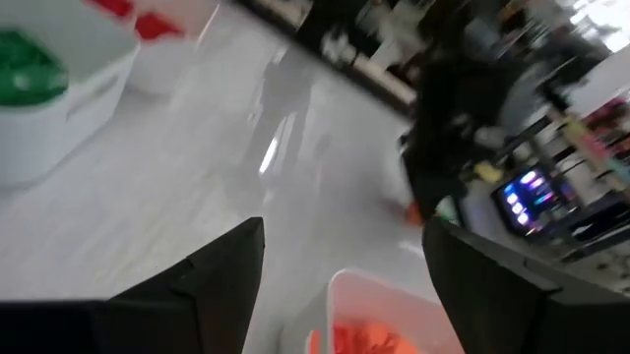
Distance of pixel (x=58, y=175) from the lens? [metres] Leave out the unit.
=> 0.242
Compare pixel (x=252, y=161) with pixel (x=105, y=250): which one is closer to the camera?
=> pixel (x=105, y=250)
Give an estimate of the distance between pixel (x=213, y=298) and pixel (x=211, y=53). [metres] Leave out the unit.
=> 0.448
